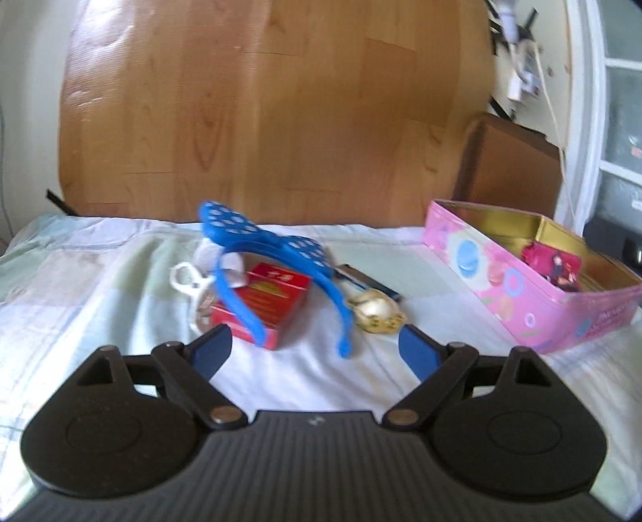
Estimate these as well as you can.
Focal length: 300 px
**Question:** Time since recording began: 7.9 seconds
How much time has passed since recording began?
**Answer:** 7.9 seconds have passed since recording began.

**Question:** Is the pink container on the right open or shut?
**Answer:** The pink container is open, with its gold-coloured inside showing.

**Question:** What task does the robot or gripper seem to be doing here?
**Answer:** Sorting small items into a box

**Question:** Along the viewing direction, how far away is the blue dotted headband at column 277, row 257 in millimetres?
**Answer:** 300 millimeters

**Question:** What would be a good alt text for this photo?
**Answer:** A gripper faces a small pile of trinkets and a blue headband with white dots, next to an open pink box on a pale cloth.

